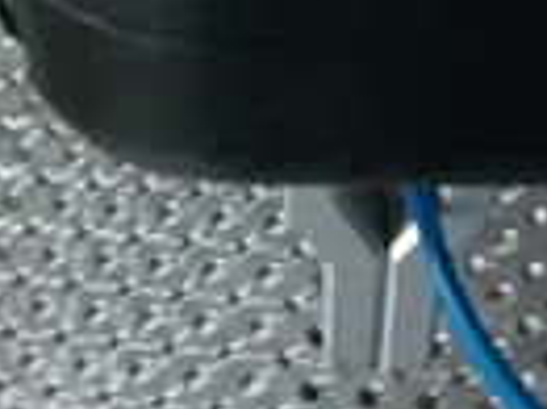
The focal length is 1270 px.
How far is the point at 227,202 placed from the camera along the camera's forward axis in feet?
1.506

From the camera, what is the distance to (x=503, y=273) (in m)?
0.433

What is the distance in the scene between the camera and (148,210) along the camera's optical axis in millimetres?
461

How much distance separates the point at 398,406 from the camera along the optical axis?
1.379 feet

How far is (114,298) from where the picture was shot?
1.479 feet

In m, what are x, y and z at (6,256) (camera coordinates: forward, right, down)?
(0.467, -0.098, 0.019)

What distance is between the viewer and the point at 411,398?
0.421 meters

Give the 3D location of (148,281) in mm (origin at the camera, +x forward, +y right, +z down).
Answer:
(451, -45, 28)

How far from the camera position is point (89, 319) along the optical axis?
450 millimetres

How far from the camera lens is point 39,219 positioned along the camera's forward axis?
0.467 meters

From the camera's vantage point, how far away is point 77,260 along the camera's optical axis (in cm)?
45.9
